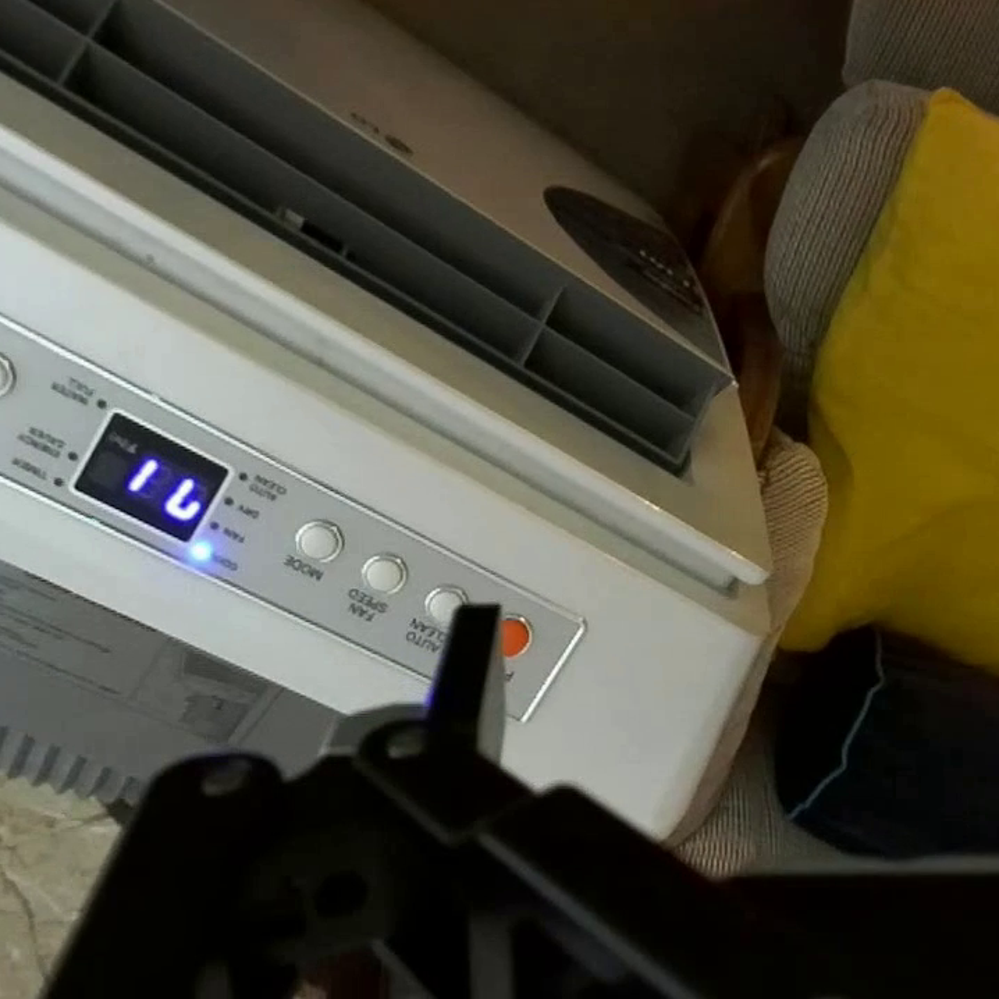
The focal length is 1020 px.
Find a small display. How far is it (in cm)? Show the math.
Pixel: (148, 475)
Endpoints: (131, 517), (170, 440)
Apparent span = sqrt((170 - 131)**2 + (517 - 440)**2) = 86 px
True span ~ 2.9 cm
Distance from the camera = focal length * true span / apparent span = 1020 * 2.9 / 86 = 34.4 cm
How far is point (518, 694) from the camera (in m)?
0.387
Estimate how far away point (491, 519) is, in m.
0.364
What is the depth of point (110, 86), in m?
0.366
